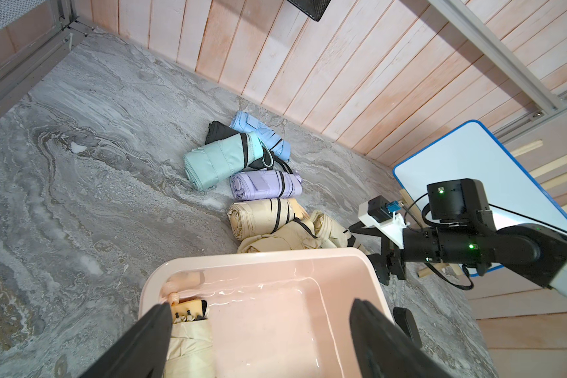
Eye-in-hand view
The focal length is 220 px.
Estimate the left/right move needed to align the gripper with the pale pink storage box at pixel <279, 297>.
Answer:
right 1.2 in
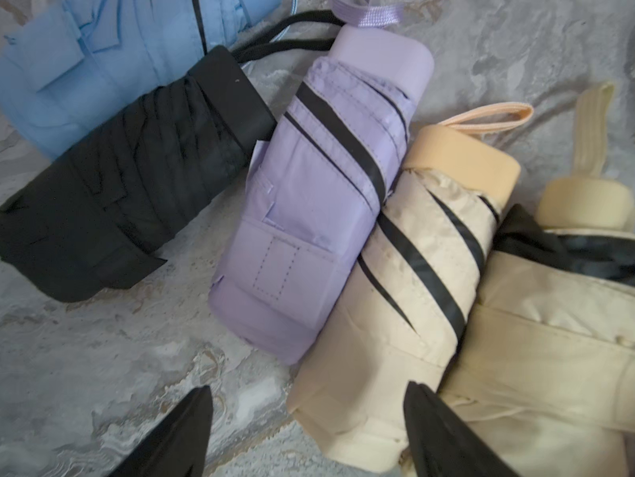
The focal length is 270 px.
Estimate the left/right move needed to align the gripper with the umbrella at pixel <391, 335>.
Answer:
right 1.4 in
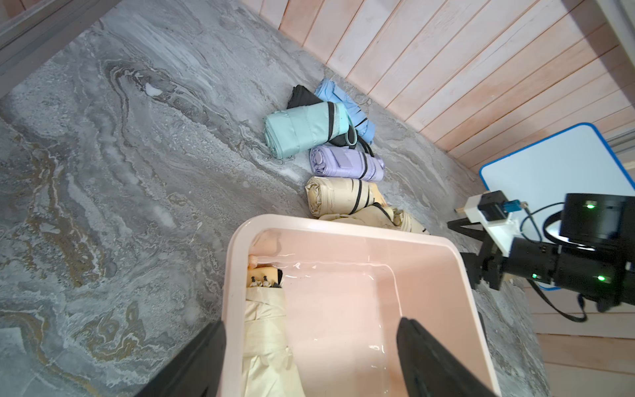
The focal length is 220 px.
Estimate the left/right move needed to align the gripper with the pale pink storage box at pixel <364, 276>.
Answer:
right 3.5 in
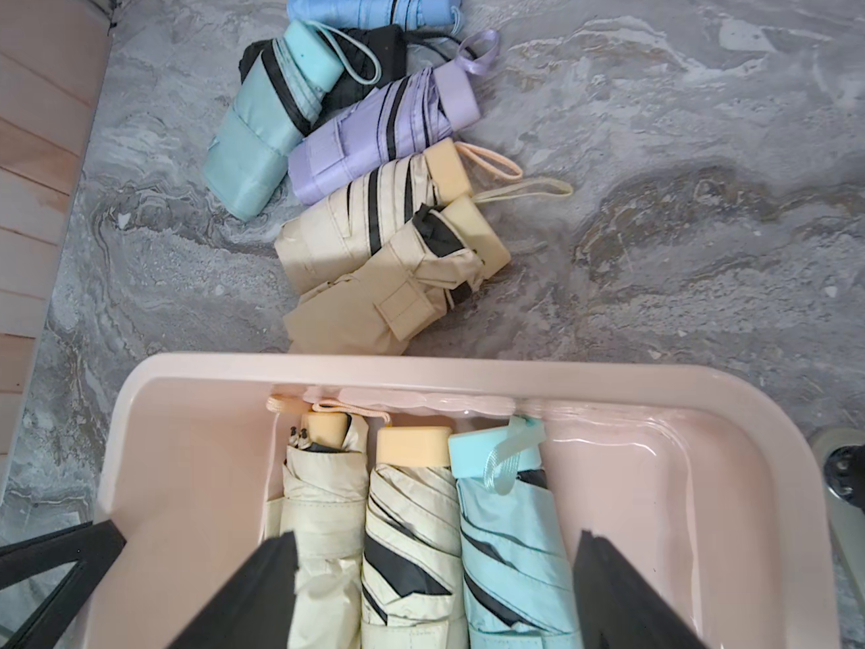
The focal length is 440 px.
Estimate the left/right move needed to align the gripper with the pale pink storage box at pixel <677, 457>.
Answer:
right 5.2 in
